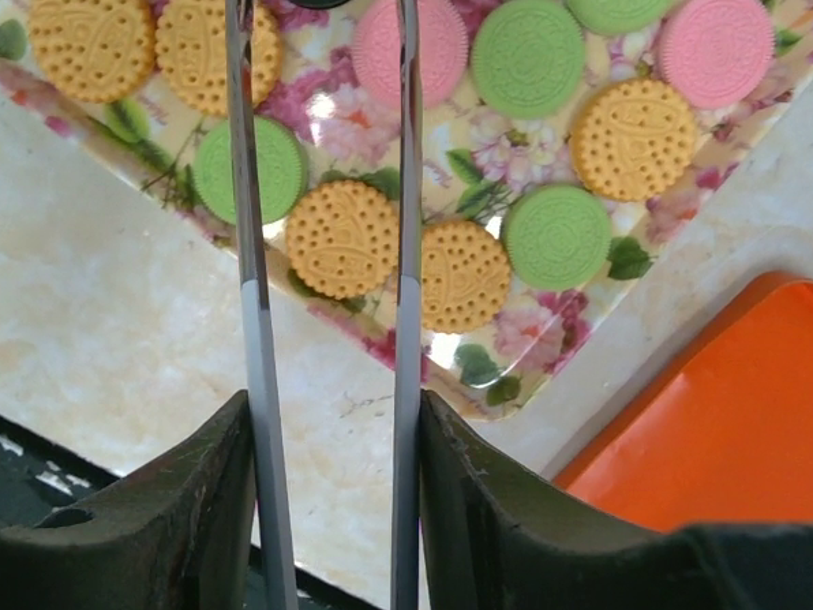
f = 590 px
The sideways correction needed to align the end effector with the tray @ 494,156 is 6.1 cm right.
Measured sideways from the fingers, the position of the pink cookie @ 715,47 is 14.4 cm right.
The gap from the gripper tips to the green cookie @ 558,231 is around 14.1 cm.
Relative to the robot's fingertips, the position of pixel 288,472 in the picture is lower.
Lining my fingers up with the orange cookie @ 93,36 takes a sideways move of 9.5 cm left.
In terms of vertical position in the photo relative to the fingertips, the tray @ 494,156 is further up.
